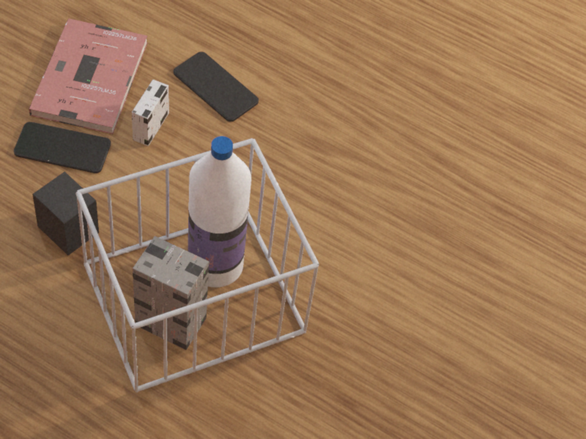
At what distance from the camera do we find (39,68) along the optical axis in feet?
7.062

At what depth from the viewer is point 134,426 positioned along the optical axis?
1800mm

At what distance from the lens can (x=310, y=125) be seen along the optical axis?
213.1 cm

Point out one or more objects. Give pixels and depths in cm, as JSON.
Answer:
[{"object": "bottle", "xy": [219, 211], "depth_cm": 176.4}]

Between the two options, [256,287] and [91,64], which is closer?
[256,287]

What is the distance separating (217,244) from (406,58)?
1.975 feet

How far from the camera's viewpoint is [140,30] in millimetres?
2219

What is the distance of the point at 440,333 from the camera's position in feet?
6.321

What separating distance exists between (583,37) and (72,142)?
0.955m

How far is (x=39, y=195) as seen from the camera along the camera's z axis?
1.897 m

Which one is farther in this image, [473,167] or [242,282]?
[473,167]

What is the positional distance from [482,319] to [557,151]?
373mm

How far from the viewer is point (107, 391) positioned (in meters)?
1.827

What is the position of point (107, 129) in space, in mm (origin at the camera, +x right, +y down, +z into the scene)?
(-311, -150, 2084)

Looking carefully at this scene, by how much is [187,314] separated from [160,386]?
0.424ft

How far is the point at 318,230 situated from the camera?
6.606ft

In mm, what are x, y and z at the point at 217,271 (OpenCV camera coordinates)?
(-116, 79, 1899)

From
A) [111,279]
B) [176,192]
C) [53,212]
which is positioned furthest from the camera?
[176,192]
